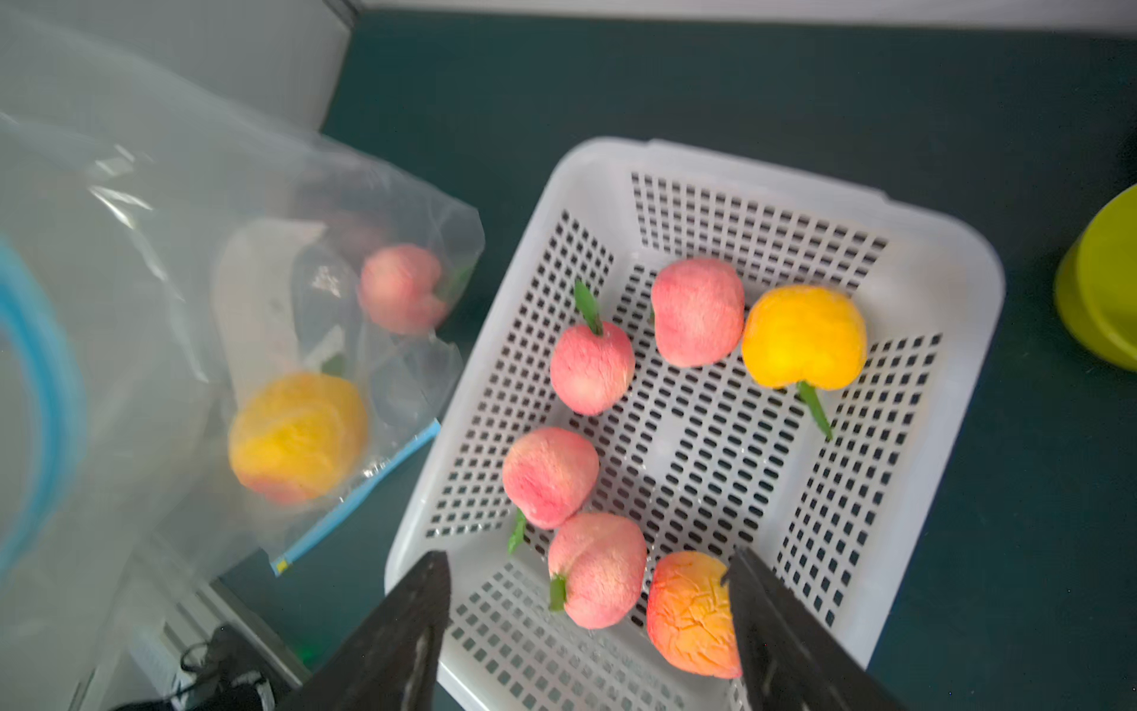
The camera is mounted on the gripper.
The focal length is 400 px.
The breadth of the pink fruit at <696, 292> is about 61 mm.
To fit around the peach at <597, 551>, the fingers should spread 66 mm.
